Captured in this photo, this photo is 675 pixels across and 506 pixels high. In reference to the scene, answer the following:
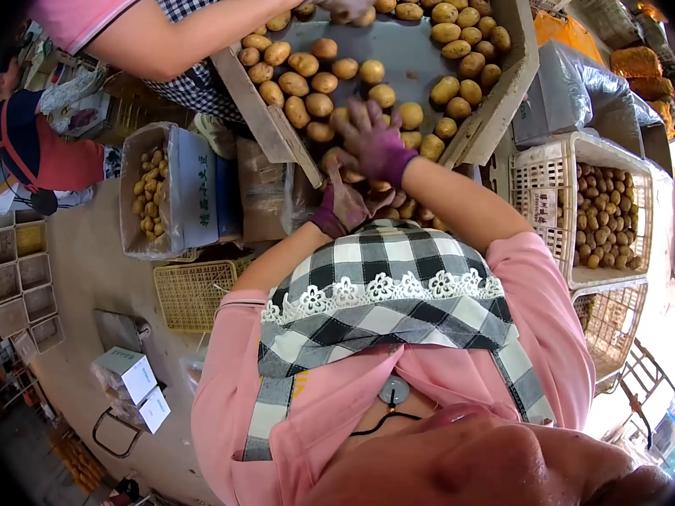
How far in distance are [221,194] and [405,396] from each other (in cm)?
95.7

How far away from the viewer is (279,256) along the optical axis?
37.4 centimetres

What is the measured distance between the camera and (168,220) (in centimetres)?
63.4

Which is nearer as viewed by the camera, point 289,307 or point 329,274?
point 289,307

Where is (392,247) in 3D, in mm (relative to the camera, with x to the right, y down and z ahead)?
(55, -6, 258)

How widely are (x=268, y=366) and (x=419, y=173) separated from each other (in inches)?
11.46

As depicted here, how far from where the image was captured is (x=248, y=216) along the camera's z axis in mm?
881

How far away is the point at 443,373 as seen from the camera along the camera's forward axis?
0.16 meters

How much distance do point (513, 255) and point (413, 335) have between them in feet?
0.55

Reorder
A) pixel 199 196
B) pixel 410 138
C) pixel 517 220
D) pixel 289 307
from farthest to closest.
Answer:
pixel 199 196, pixel 410 138, pixel 517 220, pixel 289 307

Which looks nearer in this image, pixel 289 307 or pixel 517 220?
pixel 289 307

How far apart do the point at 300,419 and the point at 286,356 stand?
6.1 cm

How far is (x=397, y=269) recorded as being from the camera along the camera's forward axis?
0.24 meters

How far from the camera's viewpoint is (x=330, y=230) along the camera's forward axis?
407 millimetres

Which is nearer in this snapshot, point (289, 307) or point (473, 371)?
point (473, 371)

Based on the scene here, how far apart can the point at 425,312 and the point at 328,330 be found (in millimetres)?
77

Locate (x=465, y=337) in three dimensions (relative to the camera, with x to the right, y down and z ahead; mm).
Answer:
(96, 65, 174)

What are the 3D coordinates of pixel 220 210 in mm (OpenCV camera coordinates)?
(-455, -163, 930)

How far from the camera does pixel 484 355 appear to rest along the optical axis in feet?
0.54

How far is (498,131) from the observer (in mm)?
337

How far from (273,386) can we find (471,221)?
11.13 inches

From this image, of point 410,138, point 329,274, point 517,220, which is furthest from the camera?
point 410,138

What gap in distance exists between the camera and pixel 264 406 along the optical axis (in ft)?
0.54
